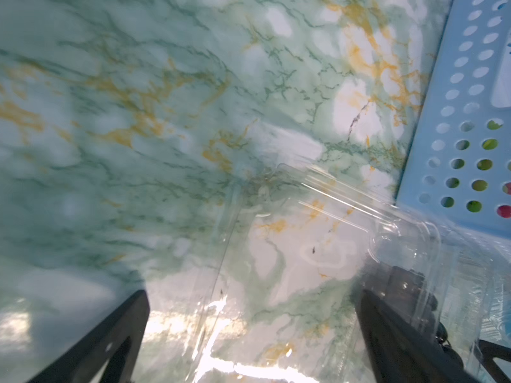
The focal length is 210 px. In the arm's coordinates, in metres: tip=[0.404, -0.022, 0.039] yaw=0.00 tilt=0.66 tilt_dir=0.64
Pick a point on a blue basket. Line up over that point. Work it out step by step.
Blue basket: at (473, 177)
Spot straight below the gripper: (221, 272)
Gap right in the picture ≈ 0.178 m
Gap up in the picture ≈ 0.045 m
Picture right, in the arm's axes = (cos(yaw), sin(yaw)) = (cos(0.00), sin(0.00)) = (1.000, 0.000)
Picture up, in the arm's axes = (-sin(yaw), cos(yaw)) = (0.000, 1.000)
Move = gap right × picture right + gap up × picture up = 0.178 × (1.000, 0.000) + 0.045 × (0.000, 1.000) = (0.178, 0.045) m
New position = tip + move = (0.404, -0.022) + (0.178, 0.045) = (0.582, 0.023) m
Length of the move = √(0.178² + 0.045²) = 0.184 m
Lined up already (within 0.02 m)? 0.184 ≥ 0.02, so no
